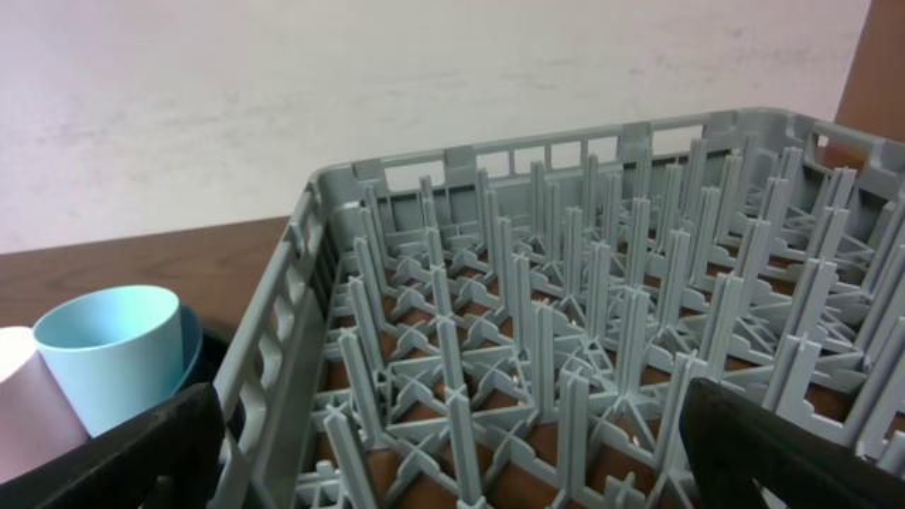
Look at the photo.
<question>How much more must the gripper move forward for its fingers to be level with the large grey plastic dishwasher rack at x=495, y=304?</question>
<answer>263 millimeters</answer>
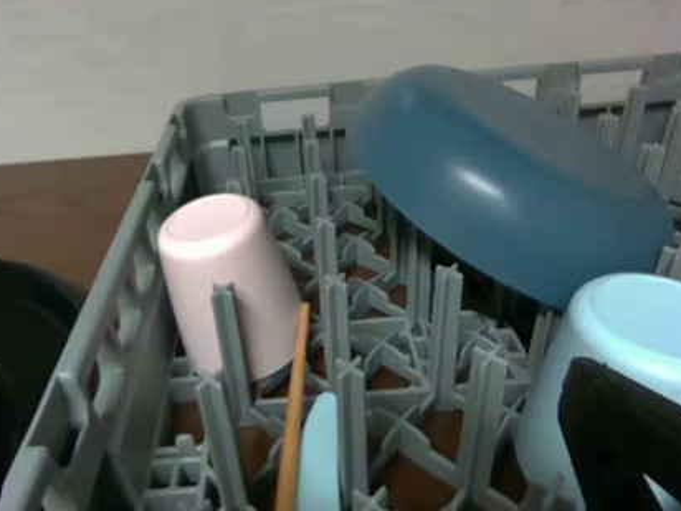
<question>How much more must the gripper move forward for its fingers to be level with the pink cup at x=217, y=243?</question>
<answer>159 millimeters</answer>
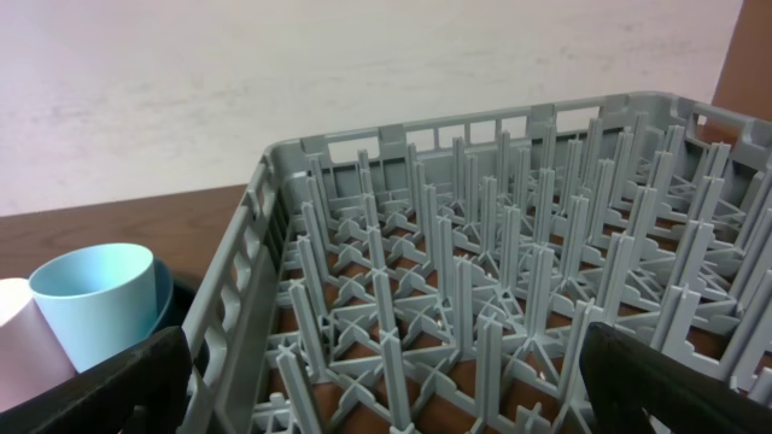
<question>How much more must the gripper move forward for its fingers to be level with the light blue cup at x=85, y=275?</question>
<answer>183 millimeters</answer>
